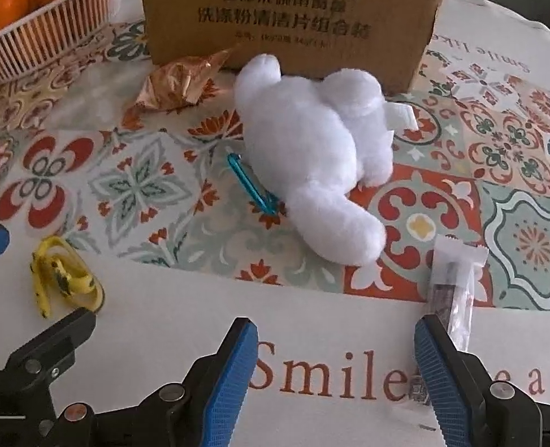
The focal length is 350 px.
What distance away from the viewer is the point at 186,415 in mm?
75

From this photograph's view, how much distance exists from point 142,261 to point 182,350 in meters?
0.058

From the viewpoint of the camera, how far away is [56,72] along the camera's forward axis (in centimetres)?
30.8

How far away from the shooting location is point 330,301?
0.179 meters

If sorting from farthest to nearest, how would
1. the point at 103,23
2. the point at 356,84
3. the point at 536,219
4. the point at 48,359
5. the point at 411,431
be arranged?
the point at 103,23 > the point at 536,219 > the point at 356,84 > the point at 411,431 > the point at 48,359

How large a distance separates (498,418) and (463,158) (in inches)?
8.77

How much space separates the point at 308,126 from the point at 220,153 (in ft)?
0.271

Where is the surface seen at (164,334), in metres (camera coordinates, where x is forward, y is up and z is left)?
(0.170, -0.056, 0.059)

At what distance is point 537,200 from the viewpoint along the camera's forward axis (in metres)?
0.216

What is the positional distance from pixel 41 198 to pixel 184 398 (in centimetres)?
21.4

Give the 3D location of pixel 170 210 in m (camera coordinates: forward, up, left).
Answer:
(0.209, 0.008, 0.065)

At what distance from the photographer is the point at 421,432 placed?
138mm

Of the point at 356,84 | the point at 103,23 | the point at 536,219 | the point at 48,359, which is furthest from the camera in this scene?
the point at 103,23

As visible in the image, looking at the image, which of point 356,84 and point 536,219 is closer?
point 356,84

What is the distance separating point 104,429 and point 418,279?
171 mm

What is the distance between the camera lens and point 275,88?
0.621 feet

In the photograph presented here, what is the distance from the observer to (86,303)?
170 mm

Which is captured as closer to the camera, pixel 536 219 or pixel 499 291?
pixel 499 291

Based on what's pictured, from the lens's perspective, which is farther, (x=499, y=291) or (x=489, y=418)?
(x=499, y=291)

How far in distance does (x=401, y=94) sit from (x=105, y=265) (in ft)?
0.864

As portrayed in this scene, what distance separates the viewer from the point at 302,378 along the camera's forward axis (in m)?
0.158

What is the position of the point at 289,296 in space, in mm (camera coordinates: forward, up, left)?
(180, -38, -7)

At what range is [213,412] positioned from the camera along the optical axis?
7.6 centimetres
